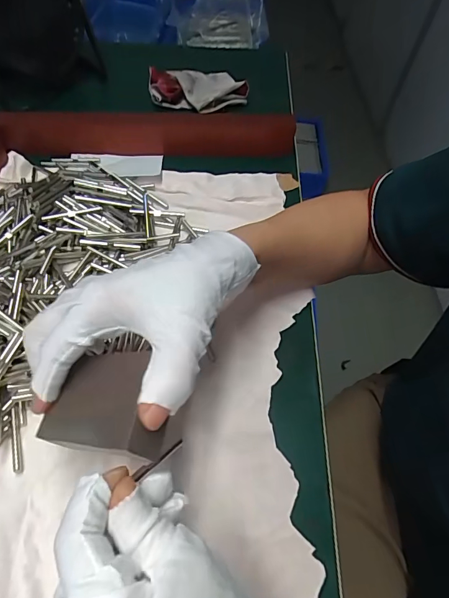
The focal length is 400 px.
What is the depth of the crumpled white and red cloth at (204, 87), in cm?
53.0
